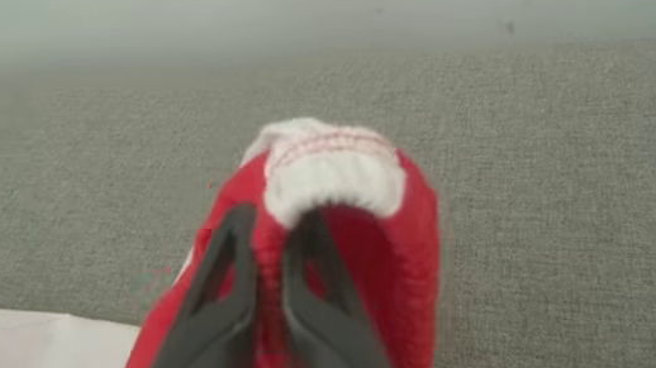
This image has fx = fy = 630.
Which one is closer to the lens, the point at [118, 218] or the point at [281, 19], in this image? Answer in a sentence.
The point at [118, 218] is closer.
How distant is the point at [145, 218] from the point at [226, 41]? Tell me briefly.
Approximately 0.256 m.
Is the point at [139, 84] located more distant from the camera compared to the point at [226, 41]?
no
Quick one: the point at [145, 218] or the point at [643, 14], which is farther out from the camera? Answer in a sentence.
The point at [643, 14] is further.
How far does the point at [598, 220] lie from the point of view of this shot? Tell me briefly.
Maybe 0.208 m.
Compute the norm of the vector from the point at [281, 19] to the point at [643, 14]. Tell me briefly.
approx 0.237 m
